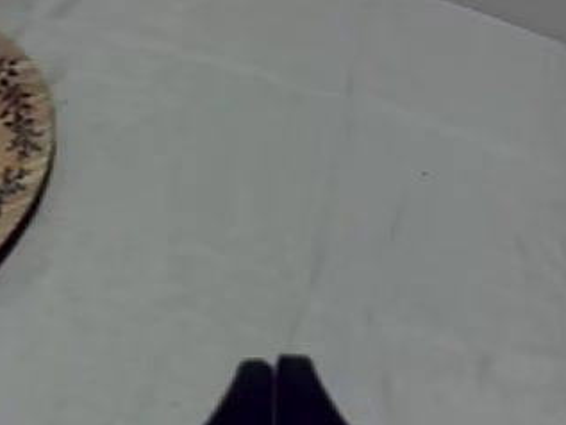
Is the point at x=404, y=275 in excess of 20 centimeters from the lens?

Yes

The point at x=81, y=313 is how far from the camera? Round it.

About 30 centimeters

Camera distance of the point at x=50, y=304? Round it.

About 30 centimeters

Given the point at x=368, y=47 and the point at x=222, y=138, return the one farther from the camera.

The point at x=368, y=47

The point at x=363, y=227 — depth? Round it.

About 38 centimeters

Give me the direct distance from the point at x=222, y=138 to the point at x=404, y=275. Round it.

About 14 centimeters

